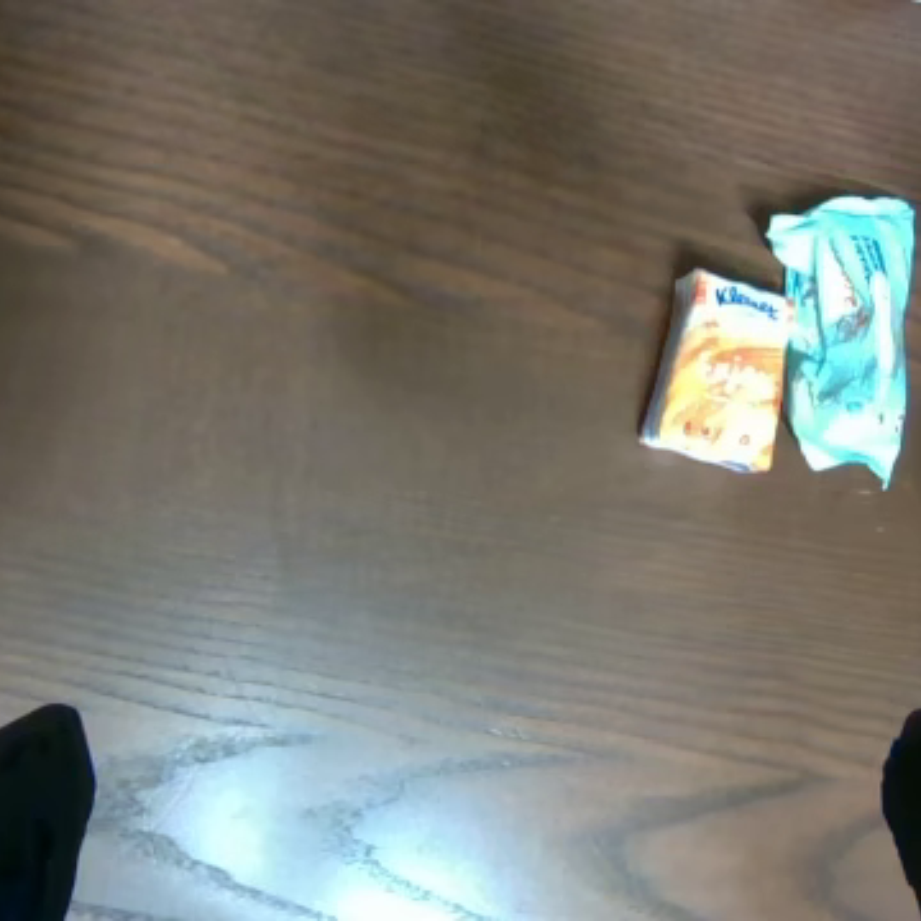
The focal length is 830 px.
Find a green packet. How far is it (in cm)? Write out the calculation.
Position in the image: (842, 244)
Edges: (840, 198), (840, 464)
Size in the image = 464 - 198 = 266 px
Real size ≈ 11.0 cm
Distance from the camera = focal length × real size / size in the image = 830 × 11.0 / 266 = 34.3 cm
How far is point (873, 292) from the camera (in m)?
0.334
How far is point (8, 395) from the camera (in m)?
0.326
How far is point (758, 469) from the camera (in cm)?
34.0
